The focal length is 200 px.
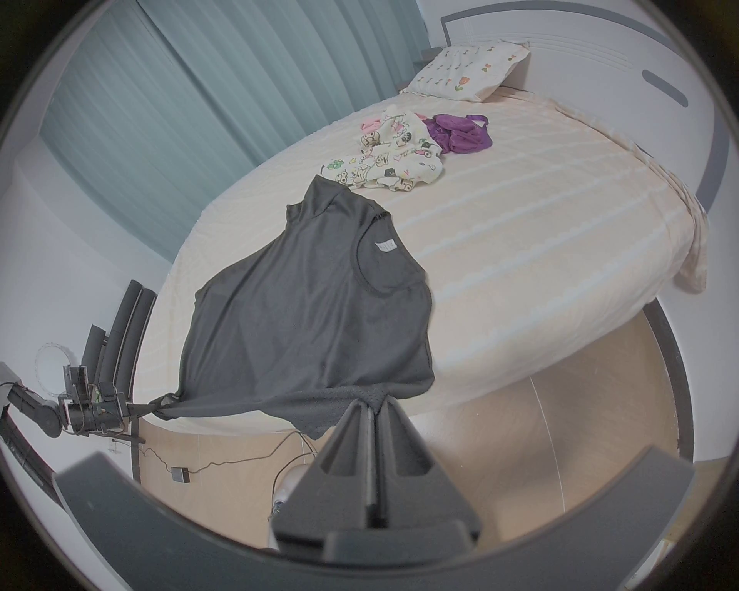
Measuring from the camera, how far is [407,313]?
25.0 centimetres

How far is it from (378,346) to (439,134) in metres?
0.500

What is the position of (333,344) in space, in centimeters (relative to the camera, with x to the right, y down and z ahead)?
(-4.9, 6.6, 26.5)

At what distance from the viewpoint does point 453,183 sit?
34.4cm

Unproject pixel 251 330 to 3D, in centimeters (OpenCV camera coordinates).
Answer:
(-22.1, 6.5, 33.9)

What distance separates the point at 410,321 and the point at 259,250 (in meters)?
0.425

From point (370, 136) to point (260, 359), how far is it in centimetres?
54.1

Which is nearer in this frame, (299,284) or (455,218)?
(455,218)

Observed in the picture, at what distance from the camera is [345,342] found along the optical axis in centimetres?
26.2

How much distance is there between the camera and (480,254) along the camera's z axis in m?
0.256

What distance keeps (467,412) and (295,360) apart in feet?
1.734

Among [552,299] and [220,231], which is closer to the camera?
[552,299]

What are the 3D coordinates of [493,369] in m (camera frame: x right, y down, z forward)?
(0.157, 0.093, 0.218)

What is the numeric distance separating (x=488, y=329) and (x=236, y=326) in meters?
0.440

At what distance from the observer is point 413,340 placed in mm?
231

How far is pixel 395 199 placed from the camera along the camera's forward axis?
0.376 meters

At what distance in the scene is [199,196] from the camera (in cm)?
136.0

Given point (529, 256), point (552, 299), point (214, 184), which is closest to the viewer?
point (552, 299)

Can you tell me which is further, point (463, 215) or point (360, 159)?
point (360, 159)

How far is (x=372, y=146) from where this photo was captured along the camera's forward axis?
1.432 feet

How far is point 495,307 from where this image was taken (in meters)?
0.219

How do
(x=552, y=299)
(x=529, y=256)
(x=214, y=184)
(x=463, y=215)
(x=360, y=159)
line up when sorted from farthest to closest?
(x=214, y=184) > (x=360, y=159) > (x=463, y=215) > (x=529, y=256) > (x=552, y=299)

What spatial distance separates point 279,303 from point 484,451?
662 millimetres
